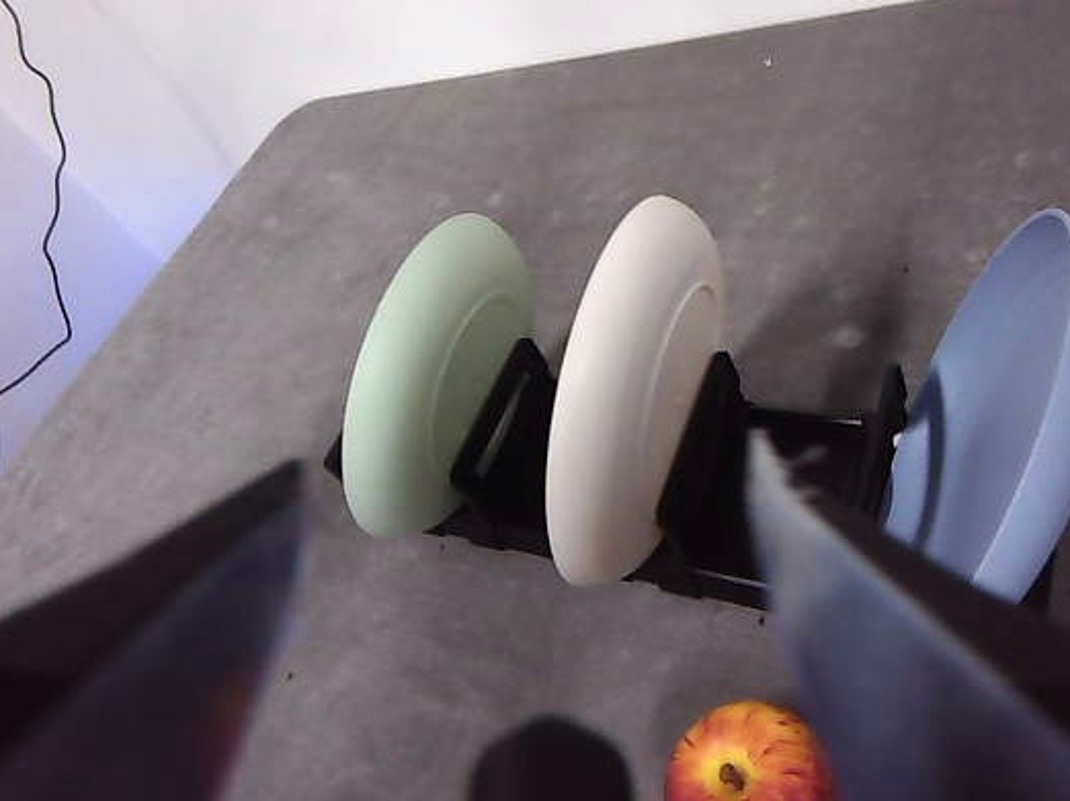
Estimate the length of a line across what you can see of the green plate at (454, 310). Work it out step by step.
Actual size ≈ 18.0 cm
Edge pixels: (366, 529), (493, 224)
Size in pixels = √((493 - 366)² + (529 - 224)²) = 330 px
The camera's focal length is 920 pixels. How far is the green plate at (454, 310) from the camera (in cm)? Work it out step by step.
Distance = focal length × actual size / size in pixels = 920 × 18.0 / 330 = 50.2 cm
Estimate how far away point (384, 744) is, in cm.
52.3
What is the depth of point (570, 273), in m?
0.721
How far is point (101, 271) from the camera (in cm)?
150.5
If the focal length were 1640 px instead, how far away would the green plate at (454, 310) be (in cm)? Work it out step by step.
Distance = focal length × actual size / size in pixels = 1640 × 18.0 / 330 = 89.5 cm
